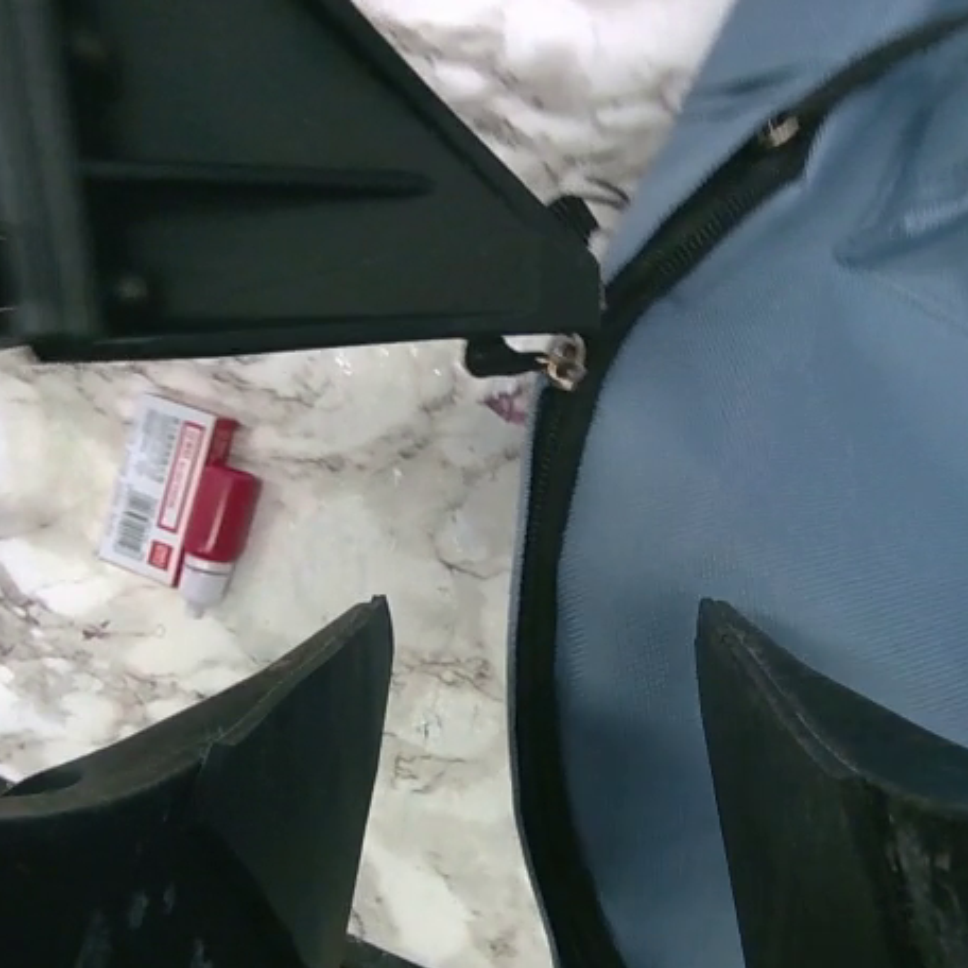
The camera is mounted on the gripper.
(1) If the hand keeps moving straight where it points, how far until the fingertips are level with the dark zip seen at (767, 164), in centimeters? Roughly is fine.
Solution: approximately 11cm
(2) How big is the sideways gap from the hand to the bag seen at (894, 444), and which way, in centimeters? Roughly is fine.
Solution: 9cm to the right
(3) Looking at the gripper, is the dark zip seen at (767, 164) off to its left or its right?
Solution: right
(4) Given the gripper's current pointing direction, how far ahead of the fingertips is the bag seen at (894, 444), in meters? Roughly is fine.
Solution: approximately 0.06m
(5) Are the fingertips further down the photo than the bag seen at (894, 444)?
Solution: yes
